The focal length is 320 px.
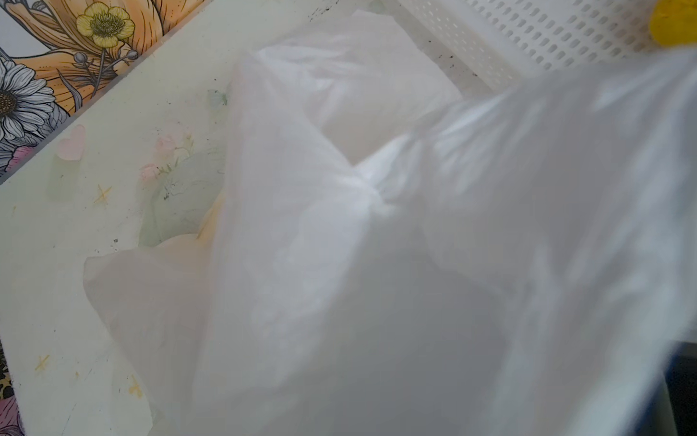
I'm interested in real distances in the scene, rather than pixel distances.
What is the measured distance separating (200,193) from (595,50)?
0.419m

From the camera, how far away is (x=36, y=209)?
0.386 meters

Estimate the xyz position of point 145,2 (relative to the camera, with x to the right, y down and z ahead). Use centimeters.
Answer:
(-26.4, -26.2, 37.9)

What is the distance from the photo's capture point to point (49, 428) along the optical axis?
33.5cm

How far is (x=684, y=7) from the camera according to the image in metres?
0.288

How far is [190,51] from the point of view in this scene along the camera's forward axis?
395 mm

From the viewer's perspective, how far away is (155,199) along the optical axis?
366 millimetres

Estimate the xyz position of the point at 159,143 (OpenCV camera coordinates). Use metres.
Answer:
(-0.240, -0.088, 0.378)

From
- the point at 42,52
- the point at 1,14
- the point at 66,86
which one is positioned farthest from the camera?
the point at 66,86

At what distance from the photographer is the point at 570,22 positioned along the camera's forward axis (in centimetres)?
33.3

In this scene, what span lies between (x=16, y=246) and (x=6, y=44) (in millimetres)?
236

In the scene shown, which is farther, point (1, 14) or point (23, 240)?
point (23, 240)

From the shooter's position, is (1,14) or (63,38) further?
(63,38)

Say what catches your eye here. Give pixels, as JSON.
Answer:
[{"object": "film", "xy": [406, 298]}]

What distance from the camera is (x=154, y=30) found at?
1.354ft

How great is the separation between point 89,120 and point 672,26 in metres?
0.631

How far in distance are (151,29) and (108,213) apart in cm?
24.6

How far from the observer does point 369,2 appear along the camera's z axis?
14.41 inches
